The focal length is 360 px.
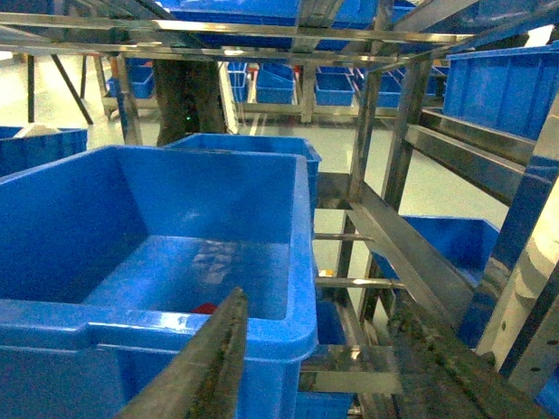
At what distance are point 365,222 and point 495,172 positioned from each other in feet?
1.361

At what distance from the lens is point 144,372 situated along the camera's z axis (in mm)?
199

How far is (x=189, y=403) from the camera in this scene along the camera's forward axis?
6.1 cm

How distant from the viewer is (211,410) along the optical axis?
0.069 m

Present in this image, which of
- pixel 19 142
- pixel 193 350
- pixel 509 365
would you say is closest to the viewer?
pixel 193 350

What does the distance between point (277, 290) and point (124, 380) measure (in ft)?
1.139

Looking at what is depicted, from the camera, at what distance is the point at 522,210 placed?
12.79 inches

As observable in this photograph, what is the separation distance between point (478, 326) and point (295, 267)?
0.875 ft

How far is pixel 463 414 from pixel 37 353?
20.6cm

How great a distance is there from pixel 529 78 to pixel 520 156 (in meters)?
0.251

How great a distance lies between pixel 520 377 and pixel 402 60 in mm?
598

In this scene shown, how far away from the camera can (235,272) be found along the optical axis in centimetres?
58.0

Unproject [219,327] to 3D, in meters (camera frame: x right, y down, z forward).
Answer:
(-0.013, 0.026, 0.079)

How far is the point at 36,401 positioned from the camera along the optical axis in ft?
0.670

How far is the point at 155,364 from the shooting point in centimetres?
19.5

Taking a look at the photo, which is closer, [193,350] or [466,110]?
[193,350]

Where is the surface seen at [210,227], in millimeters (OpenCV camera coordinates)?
(-129, 33, 678)

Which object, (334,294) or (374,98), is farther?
(334,294)

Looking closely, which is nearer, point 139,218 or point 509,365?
point 509,365

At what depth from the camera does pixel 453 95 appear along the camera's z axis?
1003 millimetres

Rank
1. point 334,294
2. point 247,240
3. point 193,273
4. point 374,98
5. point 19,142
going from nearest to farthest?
point 193,273
point 247,240
point 19,142
point 374,98
point 334,294

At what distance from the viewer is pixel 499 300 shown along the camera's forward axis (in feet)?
1.165

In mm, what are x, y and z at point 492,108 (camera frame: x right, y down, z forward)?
(483, -229, 816)
